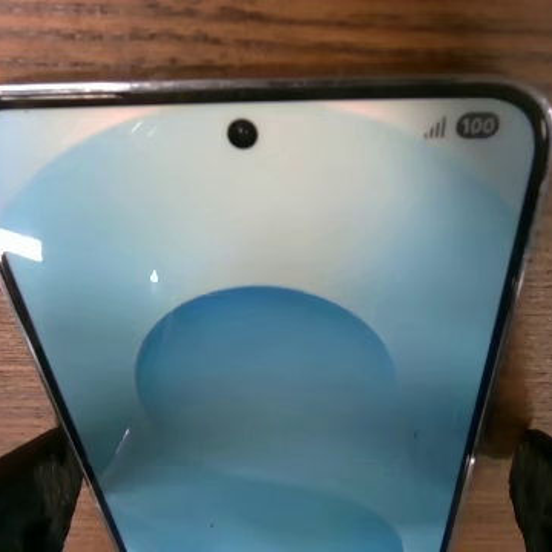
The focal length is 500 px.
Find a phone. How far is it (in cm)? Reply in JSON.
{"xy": [258, 235], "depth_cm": 6.6}
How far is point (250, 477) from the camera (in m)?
0.09
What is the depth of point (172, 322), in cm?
7.3
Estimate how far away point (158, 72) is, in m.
0.06
